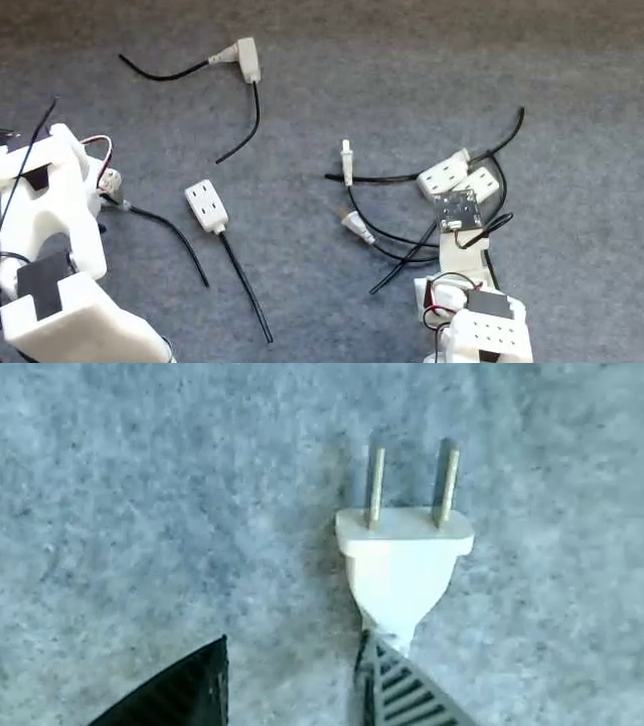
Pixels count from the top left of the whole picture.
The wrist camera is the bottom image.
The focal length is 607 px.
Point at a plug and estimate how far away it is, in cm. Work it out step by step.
Location: (405, 556)
Edge pixels: (345, 558), (473, 534)
Size in pixels = √((473 − 345)² + (558 − 534)²) = 130 px
Actual size ≈ 2.4 cm
Distance = focal length × actual size / size in pixels = 607 × 2.4 / 130 = 11.2 cm
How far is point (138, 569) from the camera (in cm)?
12.4
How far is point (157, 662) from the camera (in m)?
0.134
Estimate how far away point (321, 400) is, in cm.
10.9
